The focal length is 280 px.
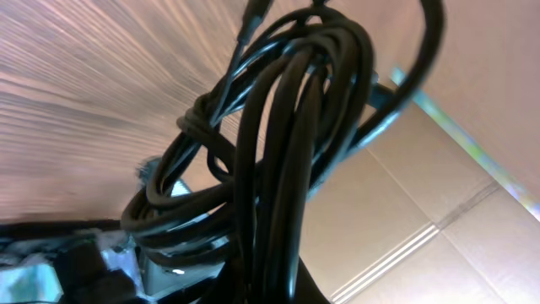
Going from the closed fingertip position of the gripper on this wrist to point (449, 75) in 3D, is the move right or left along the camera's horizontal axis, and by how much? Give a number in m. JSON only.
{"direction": "right", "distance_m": 0.445}

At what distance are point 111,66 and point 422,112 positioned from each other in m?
0.885

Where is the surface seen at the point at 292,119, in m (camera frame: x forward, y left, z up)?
(0.073, -0.006, 0.009)

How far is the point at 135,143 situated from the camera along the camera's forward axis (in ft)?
1.192

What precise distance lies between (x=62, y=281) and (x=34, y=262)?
50mm

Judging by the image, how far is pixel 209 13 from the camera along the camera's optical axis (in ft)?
0.898

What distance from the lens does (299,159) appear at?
69mm

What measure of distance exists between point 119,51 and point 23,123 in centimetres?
10.7

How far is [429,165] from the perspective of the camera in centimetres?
83.6

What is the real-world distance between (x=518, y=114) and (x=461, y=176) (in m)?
0.283

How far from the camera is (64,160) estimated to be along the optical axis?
308 mm

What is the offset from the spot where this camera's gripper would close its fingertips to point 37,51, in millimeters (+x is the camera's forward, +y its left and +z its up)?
(111, 176, 110)

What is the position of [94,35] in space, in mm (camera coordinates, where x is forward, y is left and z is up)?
(222, 144, 96)

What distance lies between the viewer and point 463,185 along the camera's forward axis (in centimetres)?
80.4

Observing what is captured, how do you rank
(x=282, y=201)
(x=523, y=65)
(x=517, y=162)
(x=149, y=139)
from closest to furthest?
1. (x=282, y=201)
2. (x=149, y=139)
3. (x=523, y=65)
4. (x=517, y=162)

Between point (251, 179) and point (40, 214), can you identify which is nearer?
point (251, 179)

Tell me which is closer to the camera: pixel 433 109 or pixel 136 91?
pixel 136 91

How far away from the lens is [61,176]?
325 millimetres

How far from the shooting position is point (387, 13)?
1.706ft

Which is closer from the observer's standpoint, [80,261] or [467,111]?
[80,261]

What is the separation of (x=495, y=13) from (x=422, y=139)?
0.444 metres

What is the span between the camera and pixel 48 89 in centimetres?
23.3

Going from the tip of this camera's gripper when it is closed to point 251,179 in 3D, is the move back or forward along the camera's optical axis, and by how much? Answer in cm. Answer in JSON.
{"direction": "back", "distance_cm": 1.7}

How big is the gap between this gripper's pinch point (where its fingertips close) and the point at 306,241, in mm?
834

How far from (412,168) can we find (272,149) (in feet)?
2.916

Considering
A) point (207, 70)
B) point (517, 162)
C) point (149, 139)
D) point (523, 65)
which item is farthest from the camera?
point (517, 162)

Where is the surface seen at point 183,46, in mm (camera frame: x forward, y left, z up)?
(287, 92, 111)
